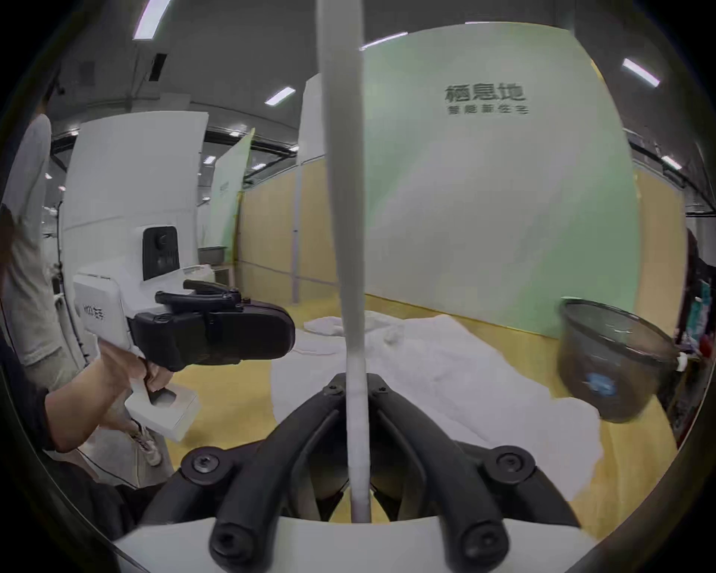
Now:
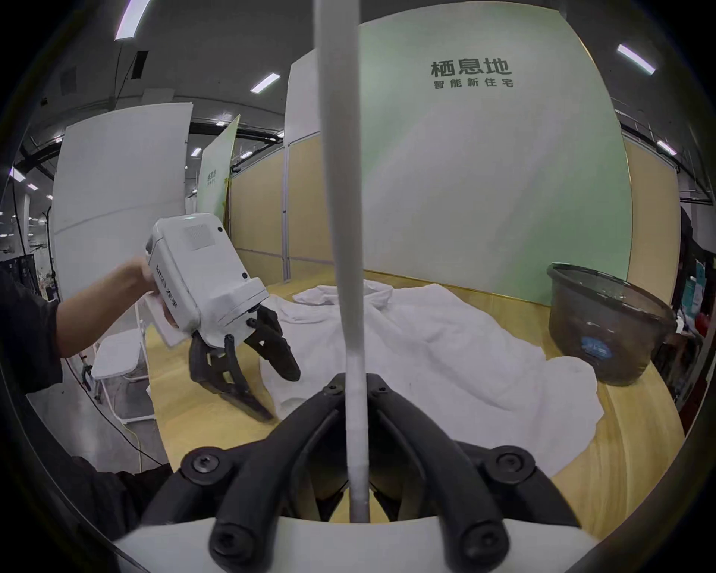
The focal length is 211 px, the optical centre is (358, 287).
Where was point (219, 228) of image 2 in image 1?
moved
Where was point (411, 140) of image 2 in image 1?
[425, 167]
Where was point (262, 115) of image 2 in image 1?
[277, 128]
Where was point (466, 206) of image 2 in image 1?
[478, 238]
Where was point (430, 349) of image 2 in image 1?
[437, 388]
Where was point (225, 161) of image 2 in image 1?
[238, 173]
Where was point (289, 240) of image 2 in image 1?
[299, 259]
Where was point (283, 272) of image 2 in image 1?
[292, 292]
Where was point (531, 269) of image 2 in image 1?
[539, 302]
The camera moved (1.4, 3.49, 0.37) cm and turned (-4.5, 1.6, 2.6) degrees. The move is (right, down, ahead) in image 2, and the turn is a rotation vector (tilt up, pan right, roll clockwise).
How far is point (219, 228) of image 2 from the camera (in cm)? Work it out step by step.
In image 1: it moved, so can't triangulate
Depth by eye ~ 19.8 cm
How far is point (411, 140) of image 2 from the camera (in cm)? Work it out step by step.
In image 1: (425, 167)
Lens distortion: too large to triangulate
Depth by eye ~ 62.7 cm
